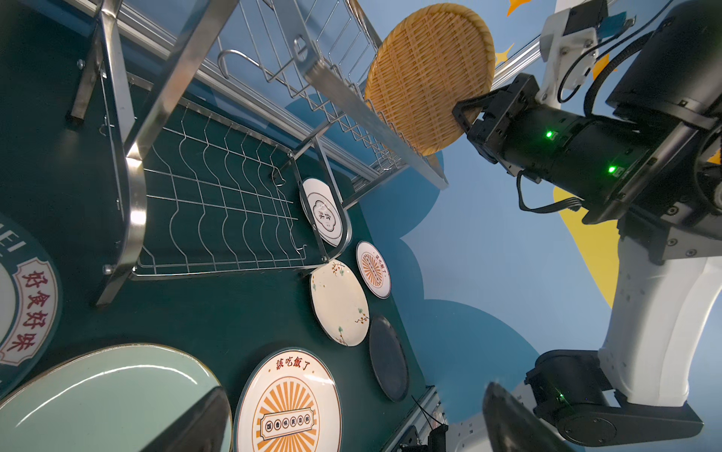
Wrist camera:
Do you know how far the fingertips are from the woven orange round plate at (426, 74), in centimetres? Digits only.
37.0

